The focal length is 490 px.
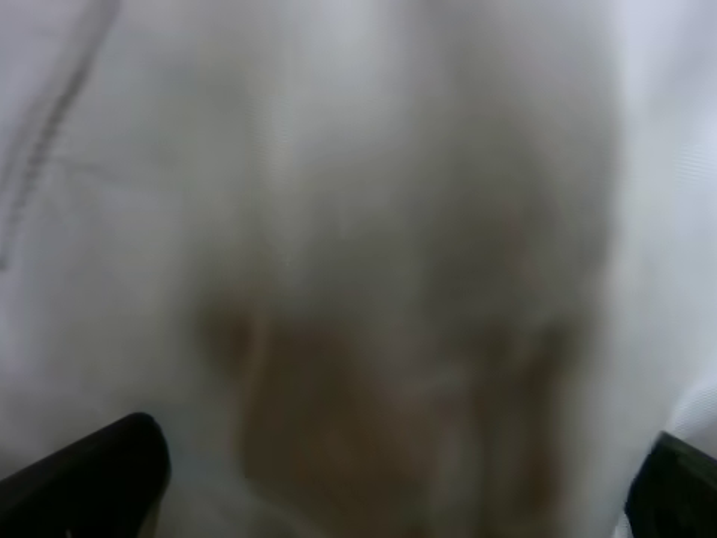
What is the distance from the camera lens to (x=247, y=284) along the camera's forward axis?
97 mm

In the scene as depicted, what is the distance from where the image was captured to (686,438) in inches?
3.72

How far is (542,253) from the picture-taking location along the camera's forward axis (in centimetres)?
9.2

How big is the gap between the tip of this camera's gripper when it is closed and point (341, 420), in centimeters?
1.0

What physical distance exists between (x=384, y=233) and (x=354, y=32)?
37mm

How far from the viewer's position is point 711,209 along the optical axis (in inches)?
3.47

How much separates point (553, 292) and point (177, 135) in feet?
0.256

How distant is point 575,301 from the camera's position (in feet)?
0.303

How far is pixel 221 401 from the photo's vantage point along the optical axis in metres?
0.101

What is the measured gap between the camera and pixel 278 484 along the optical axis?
0.336 feet

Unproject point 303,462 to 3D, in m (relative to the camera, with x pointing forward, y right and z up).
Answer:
(0.101, -0.011, -0.040)

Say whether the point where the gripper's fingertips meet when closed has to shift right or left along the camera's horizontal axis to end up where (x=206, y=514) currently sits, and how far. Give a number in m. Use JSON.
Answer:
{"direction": "left", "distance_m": 0.037}

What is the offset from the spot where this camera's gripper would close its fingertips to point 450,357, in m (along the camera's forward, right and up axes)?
(0.001, 0.013, 0.016)

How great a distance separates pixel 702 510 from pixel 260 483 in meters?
0.080

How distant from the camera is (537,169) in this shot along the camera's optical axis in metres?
0.090

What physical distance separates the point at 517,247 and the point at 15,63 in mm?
100

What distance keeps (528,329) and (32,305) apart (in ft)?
0.325

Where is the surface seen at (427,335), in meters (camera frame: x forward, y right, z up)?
(0.095, 0.014, -0.013)

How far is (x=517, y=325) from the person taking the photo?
0.094 metres

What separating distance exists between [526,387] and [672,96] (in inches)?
2.44

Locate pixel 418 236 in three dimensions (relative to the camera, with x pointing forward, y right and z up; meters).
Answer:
(0.093, 0.012, 0.006)
